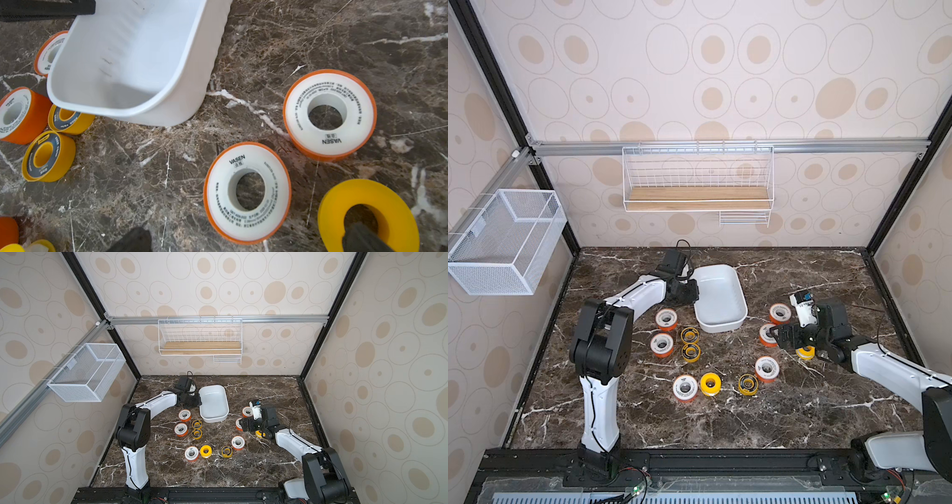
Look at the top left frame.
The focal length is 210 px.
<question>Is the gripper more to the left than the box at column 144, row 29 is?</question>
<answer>No</answer>
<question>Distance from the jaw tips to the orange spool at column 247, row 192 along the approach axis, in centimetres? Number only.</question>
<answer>7.8</answer>
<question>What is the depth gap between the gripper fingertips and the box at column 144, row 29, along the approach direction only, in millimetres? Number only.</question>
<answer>247</answer>
